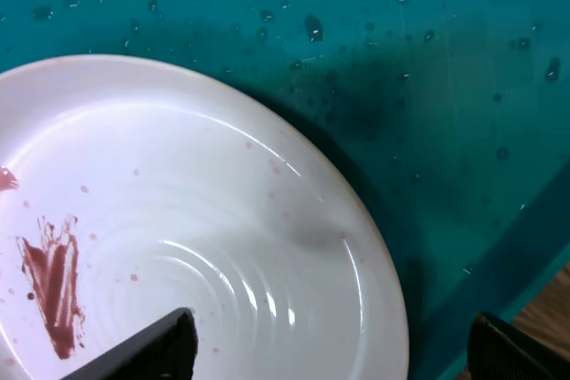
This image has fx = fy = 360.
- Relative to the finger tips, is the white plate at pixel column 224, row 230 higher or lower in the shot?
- higher
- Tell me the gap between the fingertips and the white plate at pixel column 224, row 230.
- 2.0 inches
